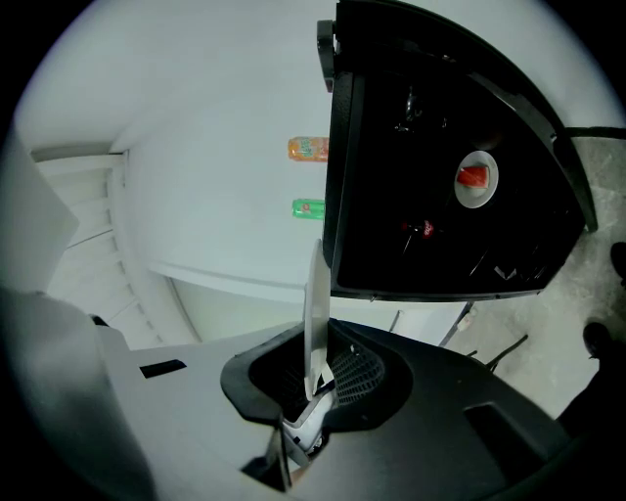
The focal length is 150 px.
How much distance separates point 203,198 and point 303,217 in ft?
1.81

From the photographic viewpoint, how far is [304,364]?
8.7 centimetres

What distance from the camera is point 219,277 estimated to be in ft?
2.42

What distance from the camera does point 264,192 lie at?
1.852 ft

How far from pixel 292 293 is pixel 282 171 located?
0.55 metres

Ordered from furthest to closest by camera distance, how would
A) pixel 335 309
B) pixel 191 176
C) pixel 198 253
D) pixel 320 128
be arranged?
pixel 335 309 > pixel 198 253 > pixel 191 176 > pixel 320 128

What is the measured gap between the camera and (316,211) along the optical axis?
0.43 meters

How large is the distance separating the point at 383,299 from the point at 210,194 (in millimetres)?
796

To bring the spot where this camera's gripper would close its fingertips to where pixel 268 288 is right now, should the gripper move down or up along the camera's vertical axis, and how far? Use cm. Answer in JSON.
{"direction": "down", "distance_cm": 14.3}

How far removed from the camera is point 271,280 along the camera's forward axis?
725 mm

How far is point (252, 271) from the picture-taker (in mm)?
716

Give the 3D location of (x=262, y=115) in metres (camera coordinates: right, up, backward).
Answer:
(-0.225, 0.517, -0.436)

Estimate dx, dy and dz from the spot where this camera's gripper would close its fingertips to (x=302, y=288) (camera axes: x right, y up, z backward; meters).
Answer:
(-0.081, -0.136, -0.606)

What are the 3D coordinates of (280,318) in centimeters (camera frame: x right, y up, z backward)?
(-29.4, -49.9, -100.1)

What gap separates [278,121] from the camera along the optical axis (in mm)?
447

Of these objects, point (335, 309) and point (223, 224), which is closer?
point (223, 224)

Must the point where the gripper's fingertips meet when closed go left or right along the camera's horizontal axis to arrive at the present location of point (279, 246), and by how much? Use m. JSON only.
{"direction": "left", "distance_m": 0.179}

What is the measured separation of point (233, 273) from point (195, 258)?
28.2 centimetres

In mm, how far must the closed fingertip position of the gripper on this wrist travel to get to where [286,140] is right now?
608

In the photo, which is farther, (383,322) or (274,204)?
(383,322)

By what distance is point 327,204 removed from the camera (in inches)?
6.98

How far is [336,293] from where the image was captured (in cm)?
27.2

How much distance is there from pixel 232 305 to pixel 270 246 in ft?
2.43

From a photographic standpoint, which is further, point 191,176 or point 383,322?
point 383,322

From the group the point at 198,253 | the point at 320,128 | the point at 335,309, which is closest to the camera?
the point at 320,128

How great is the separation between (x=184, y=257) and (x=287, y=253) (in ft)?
2.32

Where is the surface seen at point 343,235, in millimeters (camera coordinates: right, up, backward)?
(31, 19, -198)
